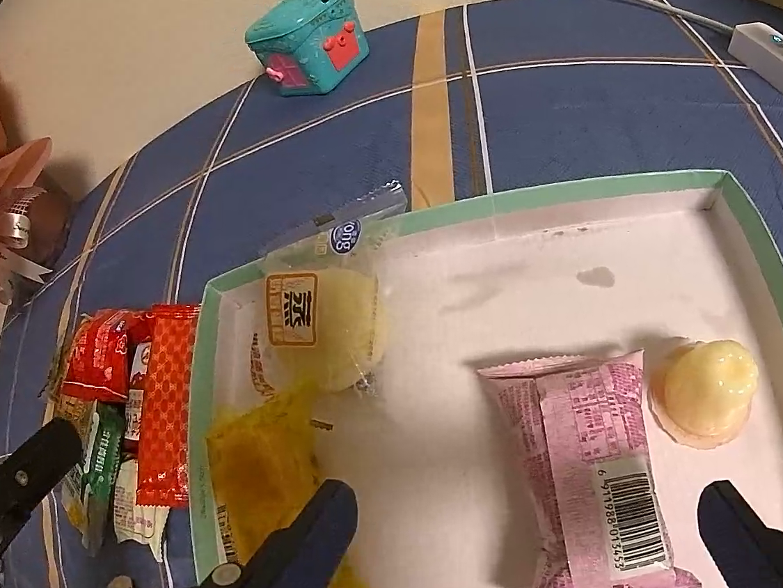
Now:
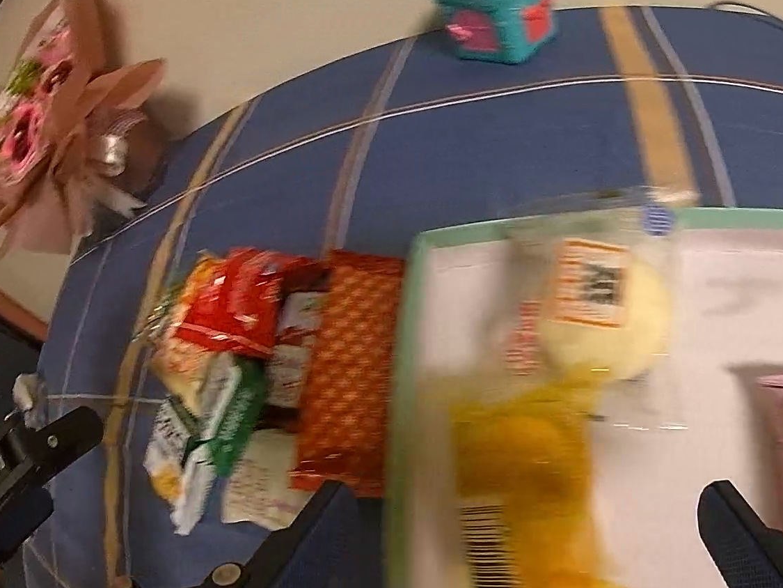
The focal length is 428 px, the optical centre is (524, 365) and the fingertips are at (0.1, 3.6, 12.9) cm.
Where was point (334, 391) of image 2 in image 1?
[159, 424]
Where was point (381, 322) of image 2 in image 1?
[188, 362]
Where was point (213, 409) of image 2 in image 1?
[87, 449]
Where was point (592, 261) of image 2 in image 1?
[290, 289]
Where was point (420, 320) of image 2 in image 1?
[209, 356]
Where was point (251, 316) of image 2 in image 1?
[109, 368]
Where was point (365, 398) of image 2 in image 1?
[178, 426]
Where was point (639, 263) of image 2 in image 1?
[322, 284]
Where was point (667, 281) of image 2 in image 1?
[356, 295]
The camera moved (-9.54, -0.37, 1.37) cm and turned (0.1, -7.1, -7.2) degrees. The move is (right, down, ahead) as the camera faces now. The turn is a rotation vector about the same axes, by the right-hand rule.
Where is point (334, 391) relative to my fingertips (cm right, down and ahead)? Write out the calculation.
Match in image 1: (159, 424)
Lens distortion: too large to triangulate
Estimated depth ≈ 17.8 cm
Right of the camera ≈ -8.5 cm
Down from the camera ≈ 1.2 cm
Offset = (right, down, depth) - fingertips = (-8.5, 1.2, 17.8) - (0.1, 3.6, 12.9) = (-8.6, -2.4, 4.9) cm
Between the fingers? no
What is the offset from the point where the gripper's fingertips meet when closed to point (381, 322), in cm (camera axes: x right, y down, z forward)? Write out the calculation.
Match in image 1: (188, 362)
Lens distortion: too large to triangulate
Estimated depth ≈ 19.5 cm
Right of the camera ≈ -6.8 cm
Down from the camera ≈ -2.0 cm
Offset = (right, down, depth) - fingertips = (-6.8, -2.0, 19.5) - (0.1, 3.6, 12.9) = (-6.9, -5.6, 6.6) cm
Between the fingers? no
